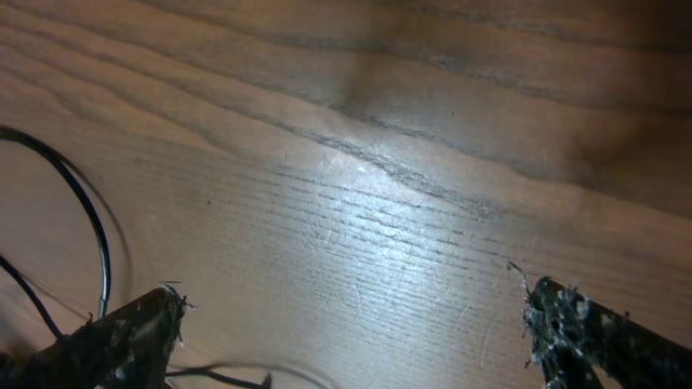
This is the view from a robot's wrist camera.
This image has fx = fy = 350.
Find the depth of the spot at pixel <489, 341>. 157mm.
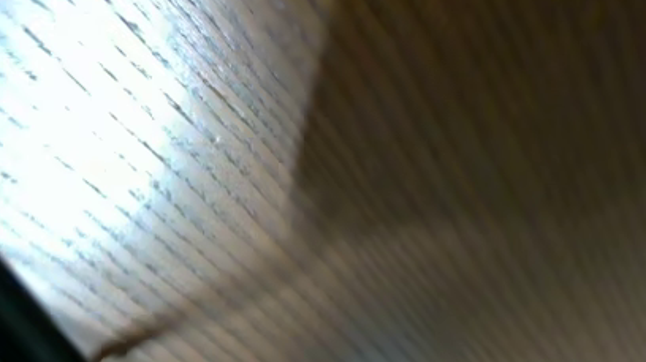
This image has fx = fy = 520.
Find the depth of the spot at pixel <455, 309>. 138mm.
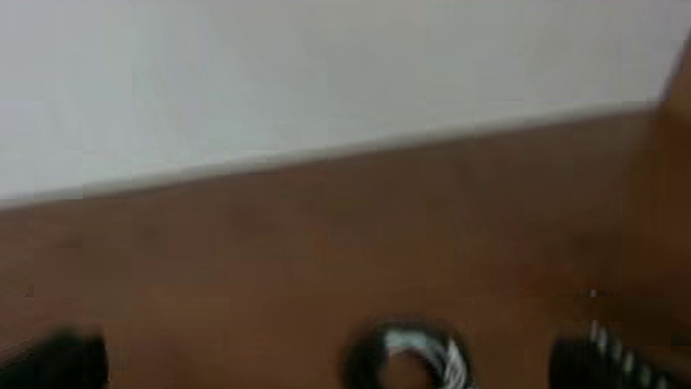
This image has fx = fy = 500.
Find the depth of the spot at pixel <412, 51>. 707mm.
